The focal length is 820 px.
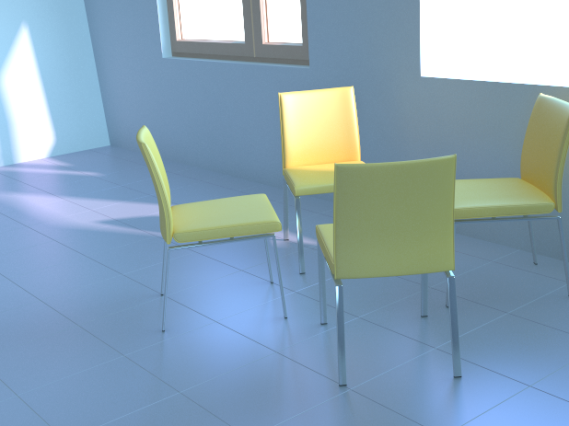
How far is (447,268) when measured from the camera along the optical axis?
2.47m

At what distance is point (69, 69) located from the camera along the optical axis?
6057 millimetres

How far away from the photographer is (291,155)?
3680 mm

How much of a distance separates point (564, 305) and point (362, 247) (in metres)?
0.99

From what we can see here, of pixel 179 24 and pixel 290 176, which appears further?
pixel 179 24

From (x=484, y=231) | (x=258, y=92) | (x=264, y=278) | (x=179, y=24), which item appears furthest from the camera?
(x=179, y=24)

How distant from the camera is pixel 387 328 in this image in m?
2.90

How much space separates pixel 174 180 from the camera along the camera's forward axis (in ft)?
16.7

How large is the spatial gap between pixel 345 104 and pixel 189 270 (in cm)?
102

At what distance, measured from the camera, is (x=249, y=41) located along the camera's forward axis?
4755 millimetres

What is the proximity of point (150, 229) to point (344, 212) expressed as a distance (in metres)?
1.96

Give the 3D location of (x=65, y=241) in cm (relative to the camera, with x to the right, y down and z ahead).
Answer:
(-110, 14, 404)

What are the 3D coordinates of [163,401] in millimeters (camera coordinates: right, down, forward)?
(-369, 575, 2475)

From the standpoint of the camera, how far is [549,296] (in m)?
3.08

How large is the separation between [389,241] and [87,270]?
1.69 m

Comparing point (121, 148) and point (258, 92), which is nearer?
point (258, 92)

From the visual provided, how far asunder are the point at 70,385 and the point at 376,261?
1056 mm

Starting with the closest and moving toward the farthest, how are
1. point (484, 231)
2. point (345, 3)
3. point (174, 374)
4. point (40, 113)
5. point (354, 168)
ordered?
1. point (354, 168)
2. point (174, 374)
3. point (484, 231)
4. point (345, 3)
5. point (40, 113)

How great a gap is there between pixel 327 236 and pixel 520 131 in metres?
1.18

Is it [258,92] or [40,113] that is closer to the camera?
[258,92]

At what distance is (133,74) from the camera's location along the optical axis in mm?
5771

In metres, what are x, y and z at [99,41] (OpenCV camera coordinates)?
(-1.39, -1.29, 6.05)

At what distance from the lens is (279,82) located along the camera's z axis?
4544 millimetres
